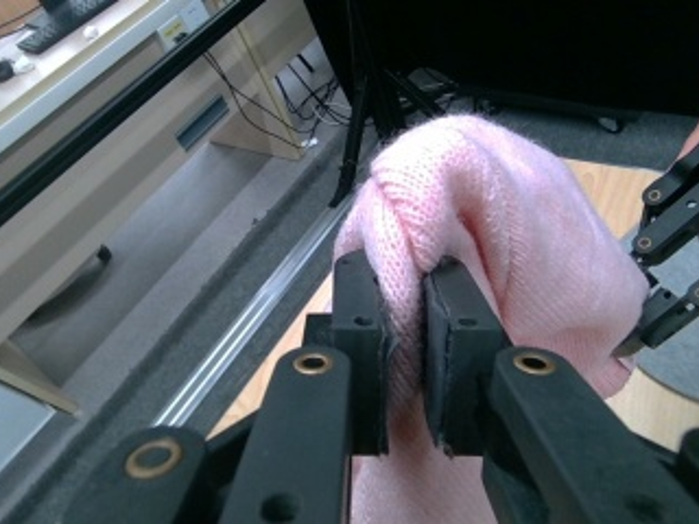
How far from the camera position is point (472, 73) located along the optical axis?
163.3 centimetres

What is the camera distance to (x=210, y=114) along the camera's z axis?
1495 millimetres

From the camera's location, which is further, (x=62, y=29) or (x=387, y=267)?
(x=62, y=29)

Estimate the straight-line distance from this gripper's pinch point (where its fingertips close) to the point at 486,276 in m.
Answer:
0.026

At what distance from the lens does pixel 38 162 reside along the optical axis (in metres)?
0.869

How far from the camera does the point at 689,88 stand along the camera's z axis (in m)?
1.247

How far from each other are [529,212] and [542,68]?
1.561 meters

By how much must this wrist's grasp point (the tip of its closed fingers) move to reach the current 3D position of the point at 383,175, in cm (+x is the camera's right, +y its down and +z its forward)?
(-0.2, -2.6, -1.1)

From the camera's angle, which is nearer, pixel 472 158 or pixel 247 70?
pixel 472 158

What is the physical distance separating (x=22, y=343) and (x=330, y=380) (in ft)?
6.520

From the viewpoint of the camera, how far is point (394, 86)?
5.146 feet

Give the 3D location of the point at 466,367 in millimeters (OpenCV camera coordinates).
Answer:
(19, 18, 78)

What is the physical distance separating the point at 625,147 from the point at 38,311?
6.793 feet

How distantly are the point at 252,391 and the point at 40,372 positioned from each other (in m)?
1.331

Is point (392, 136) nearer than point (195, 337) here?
No

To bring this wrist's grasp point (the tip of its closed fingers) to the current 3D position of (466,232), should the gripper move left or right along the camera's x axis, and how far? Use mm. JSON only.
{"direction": "right", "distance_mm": 18}

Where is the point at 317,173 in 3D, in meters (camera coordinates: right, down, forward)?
(-0.116, -0.325, 1.747)

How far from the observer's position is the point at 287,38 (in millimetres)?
1659

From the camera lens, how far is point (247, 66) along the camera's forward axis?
1557 millimetres

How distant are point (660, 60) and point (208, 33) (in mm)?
1143

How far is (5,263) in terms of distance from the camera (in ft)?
3.815

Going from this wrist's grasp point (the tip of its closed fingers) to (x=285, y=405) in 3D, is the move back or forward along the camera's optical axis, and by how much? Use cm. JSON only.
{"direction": "back", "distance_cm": 5.1}

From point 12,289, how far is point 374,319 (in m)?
1.408

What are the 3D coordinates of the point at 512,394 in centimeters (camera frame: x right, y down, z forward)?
(2.2, 1.8, 6.5)

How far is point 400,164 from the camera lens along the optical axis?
10.1cm

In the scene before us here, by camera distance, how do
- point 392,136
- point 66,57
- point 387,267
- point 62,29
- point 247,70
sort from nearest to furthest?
1. point 387,267
2. point 66,57
3. point 62,29
4. point 247,70
5. point 392,136

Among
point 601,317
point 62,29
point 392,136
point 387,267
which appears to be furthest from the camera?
point 392,136
